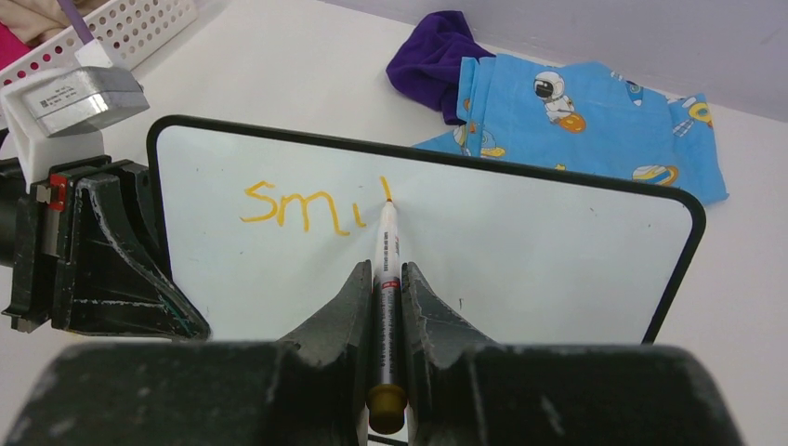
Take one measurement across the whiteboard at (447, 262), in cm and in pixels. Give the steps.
Physical size ≈ 29.6 cm
Edge pixels: (163, 222), (673, 295)
Size in pixels = √((673 − 163)² + (295 − 222)²) = 515 px
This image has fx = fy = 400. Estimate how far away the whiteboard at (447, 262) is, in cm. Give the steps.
Depth = focal length × physical size / size in pixels = 400 × 29.6 / 515 = 23.0 cm
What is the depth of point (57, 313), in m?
0.239
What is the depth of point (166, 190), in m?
0.236
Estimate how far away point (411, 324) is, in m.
0.090
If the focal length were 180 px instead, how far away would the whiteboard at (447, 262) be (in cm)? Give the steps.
Depth = focal length × physical size / size in pixels = 180 × 29.6 / 515 = 10.3 cm
